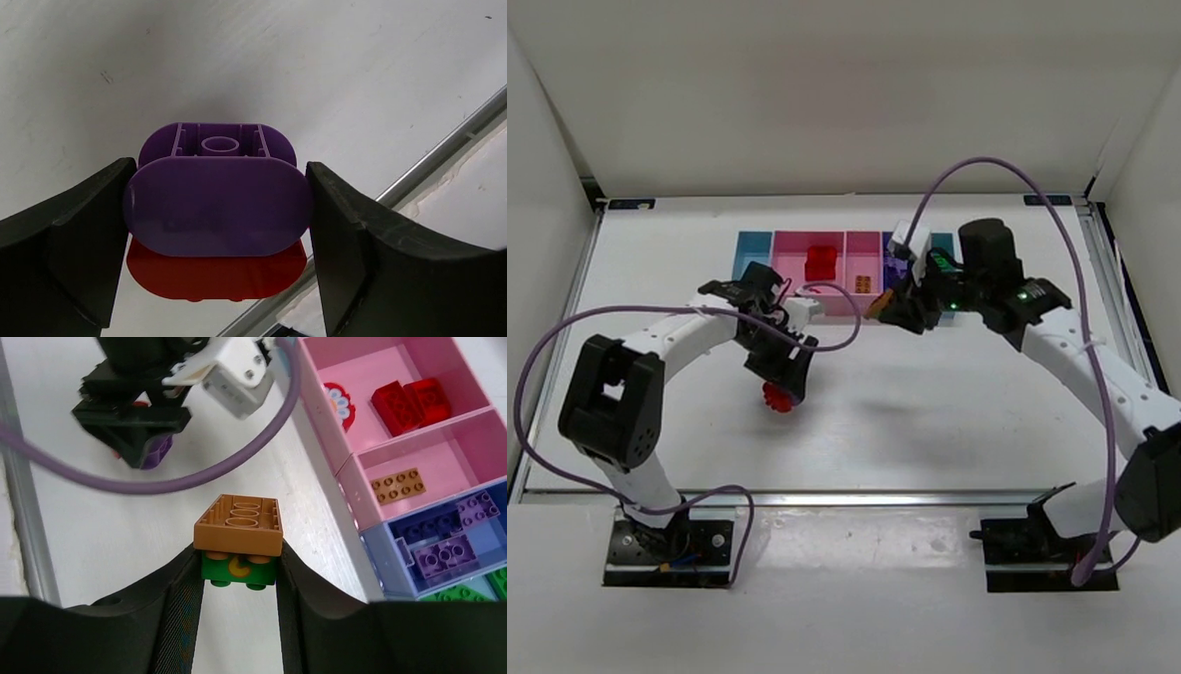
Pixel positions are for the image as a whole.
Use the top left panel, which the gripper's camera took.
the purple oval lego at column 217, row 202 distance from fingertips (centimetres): 3.5
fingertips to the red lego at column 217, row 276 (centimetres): 4.0
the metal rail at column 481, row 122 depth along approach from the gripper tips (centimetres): 10.0
